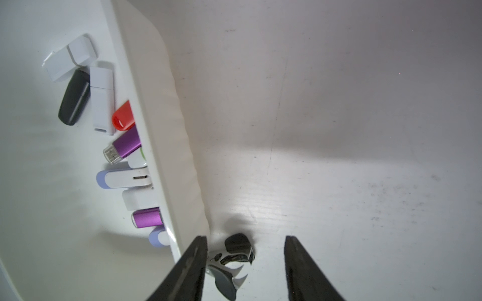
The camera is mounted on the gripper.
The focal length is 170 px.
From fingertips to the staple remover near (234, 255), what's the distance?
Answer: 7.7 cm
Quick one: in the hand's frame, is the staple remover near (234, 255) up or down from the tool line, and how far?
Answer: down by 6.7 cm
